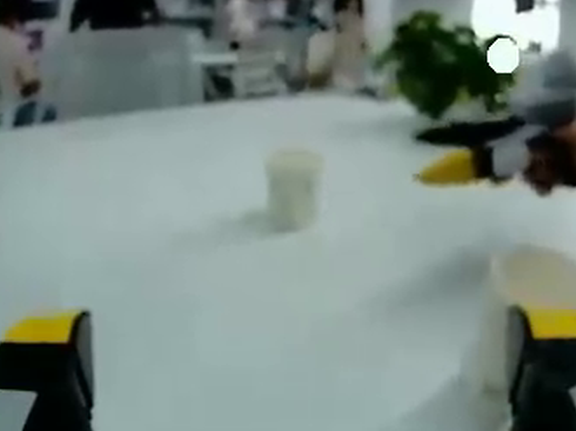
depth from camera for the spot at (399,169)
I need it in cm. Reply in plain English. The distance from the camera to the spot at (399,169) comes out to 64.5 cm.
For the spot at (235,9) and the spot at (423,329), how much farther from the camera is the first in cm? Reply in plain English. The spot at (235,9) is farther from the camera than the spot at (423,329) by 456.8 cm.
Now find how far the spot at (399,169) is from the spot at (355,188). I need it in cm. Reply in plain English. The spot at (355,188) and the spot at (399,169) are 13.1 cm apart.
